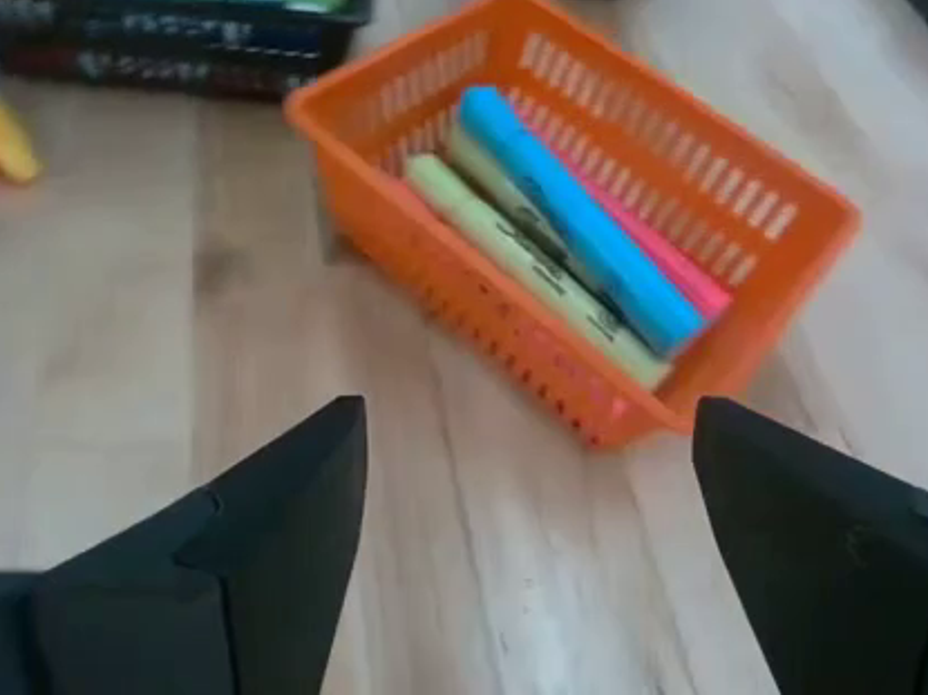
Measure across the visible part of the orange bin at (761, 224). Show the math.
Physical size: about 15.1 cm
Edges: (353, 63), (763, 354)
Apparent size = sqrt((763 - 353)^2 + (354 - 63)^2) = 503 px
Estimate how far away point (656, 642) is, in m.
0.20
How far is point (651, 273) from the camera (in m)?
0.23
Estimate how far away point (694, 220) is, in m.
0.27
